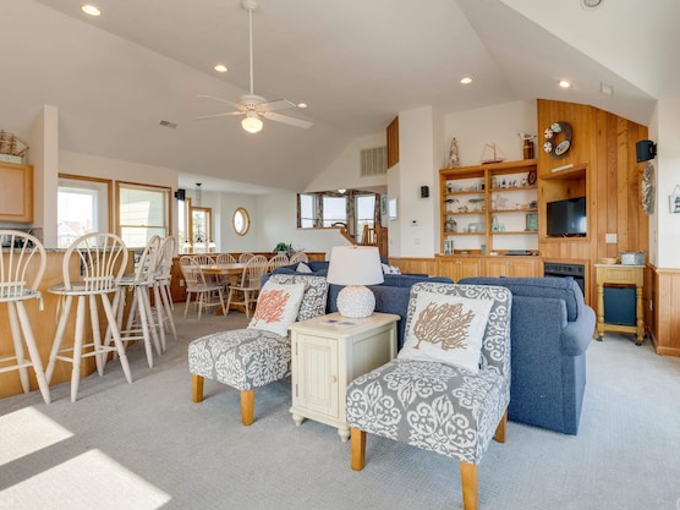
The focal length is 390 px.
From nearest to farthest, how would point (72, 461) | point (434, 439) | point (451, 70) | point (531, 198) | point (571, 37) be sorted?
point (434, 439)
point (72, 461)
point (571, 37)
point (451, 70)
point (531, 198)

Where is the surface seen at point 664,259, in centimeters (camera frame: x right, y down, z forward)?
(315, 5, 364)

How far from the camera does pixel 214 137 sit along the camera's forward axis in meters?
6.95

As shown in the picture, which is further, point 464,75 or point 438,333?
point 464,75

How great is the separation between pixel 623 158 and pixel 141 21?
5800 mm

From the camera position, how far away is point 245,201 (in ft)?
35.5

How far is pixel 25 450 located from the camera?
7.12 feet

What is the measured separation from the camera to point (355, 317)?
2.52m

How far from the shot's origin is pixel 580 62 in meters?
3.59

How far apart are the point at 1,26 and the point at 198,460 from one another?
4852 millimetres

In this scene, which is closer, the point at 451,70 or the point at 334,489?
the point at 334,489

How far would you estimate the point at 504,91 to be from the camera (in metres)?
5.73

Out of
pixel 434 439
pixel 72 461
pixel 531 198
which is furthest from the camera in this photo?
pixel 531 198

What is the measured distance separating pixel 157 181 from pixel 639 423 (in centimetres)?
735

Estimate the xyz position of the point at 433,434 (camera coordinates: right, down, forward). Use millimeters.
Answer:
(406, 777, 1663)

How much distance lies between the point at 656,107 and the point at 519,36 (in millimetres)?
1510

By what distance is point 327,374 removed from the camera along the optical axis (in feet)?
7.38

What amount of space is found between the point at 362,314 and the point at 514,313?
0.93 m

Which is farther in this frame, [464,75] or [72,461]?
[464,75]

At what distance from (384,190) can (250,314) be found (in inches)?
178

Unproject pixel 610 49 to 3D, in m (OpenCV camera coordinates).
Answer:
(2.39, -1.81, 3.33)

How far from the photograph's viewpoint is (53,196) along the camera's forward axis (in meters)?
5.21

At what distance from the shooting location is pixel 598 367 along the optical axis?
133 inches
